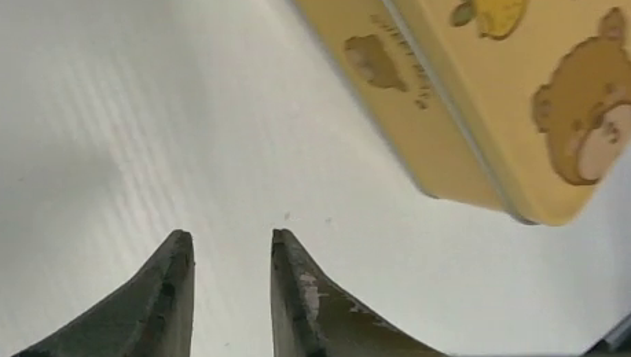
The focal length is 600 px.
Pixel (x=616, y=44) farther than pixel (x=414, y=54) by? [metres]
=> about 0.041 m
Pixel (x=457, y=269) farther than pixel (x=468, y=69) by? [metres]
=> about 0.102 m
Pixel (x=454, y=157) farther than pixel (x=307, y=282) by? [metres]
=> about 0.124 m
